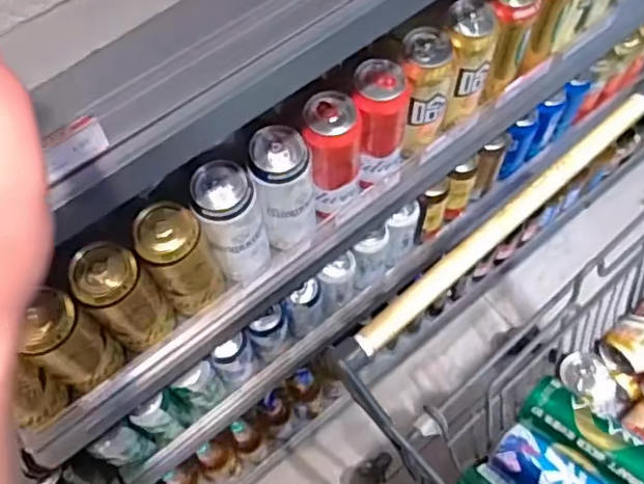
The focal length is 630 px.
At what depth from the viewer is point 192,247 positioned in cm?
58.2

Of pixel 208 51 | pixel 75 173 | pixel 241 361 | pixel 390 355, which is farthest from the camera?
pixel 390 355

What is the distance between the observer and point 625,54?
1.153 metres

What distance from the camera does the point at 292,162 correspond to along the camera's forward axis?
624mm

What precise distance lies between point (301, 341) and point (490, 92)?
489mm

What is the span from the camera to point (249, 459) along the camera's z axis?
1303 millimetres

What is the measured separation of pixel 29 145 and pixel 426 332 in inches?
53.07

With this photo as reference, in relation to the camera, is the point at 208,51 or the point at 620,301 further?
the point at 620,301

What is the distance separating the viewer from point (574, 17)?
2.615ft

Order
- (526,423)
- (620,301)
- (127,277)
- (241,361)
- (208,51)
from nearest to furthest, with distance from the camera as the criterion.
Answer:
(208,51), (127,277), (526,423), (620,301), (241,361)

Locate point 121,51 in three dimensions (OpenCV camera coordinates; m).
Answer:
(-0.135, -0.128, 0.424)

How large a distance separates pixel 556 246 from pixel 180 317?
1.316 m

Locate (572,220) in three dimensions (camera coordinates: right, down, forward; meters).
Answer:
(0.683, -0.058, 1.716)

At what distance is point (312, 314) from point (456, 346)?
73.1cm

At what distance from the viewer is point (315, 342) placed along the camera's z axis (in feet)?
3.567

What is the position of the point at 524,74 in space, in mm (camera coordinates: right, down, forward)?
(260, -215, 810)

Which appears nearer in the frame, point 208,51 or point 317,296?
point 208,51

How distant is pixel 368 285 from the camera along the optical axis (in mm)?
1091

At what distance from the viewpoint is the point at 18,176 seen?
23.4 centimetres

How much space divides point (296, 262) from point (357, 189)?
115 millimetres

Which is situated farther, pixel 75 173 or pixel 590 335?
pixel 590 335

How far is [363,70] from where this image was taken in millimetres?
653

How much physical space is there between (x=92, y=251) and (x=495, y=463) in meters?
0.507
